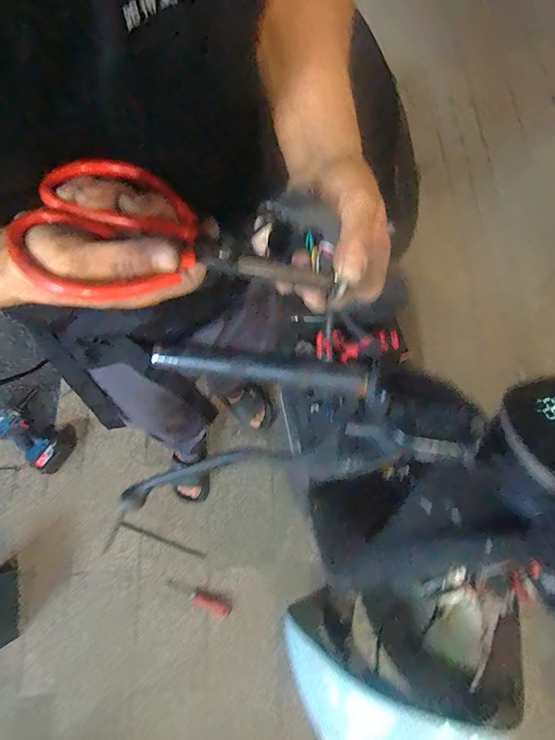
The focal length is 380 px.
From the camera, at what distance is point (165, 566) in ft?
3.462

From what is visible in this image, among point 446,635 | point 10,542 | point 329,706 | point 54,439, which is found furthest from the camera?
point 54,439

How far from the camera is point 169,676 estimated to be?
0.960 metres

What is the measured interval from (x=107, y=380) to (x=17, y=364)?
962mm

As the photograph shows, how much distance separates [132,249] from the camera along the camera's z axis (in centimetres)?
21.1

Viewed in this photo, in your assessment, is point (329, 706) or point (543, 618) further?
point (543, 618)

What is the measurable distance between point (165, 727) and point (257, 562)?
1.374ft

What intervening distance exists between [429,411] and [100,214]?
230 mm

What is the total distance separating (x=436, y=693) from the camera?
0.625 m

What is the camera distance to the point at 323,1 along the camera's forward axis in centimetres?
28.3

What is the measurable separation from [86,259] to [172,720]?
3.900ft

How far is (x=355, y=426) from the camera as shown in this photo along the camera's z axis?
0.244 meters

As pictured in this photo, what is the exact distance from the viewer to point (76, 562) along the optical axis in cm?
104.0

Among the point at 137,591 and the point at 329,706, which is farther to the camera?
the point at 137,591

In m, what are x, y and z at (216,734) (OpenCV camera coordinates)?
(-0.156, 0.939, 0.975)

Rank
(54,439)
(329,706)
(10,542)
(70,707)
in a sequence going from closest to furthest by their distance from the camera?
(329,706), (70,707), (10,542), (54,439)

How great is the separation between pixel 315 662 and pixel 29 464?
0.973m

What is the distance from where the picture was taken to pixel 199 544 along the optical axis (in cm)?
109.3

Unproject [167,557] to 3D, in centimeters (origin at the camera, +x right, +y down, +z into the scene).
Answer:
(-30.9, 52.8, 106.5)

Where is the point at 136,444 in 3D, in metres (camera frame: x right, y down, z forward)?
(-0.436, 0.232, 1.171)

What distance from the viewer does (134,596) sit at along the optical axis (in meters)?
1.021

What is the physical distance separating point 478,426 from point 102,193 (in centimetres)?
26.0

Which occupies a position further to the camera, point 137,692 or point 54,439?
point 54,439
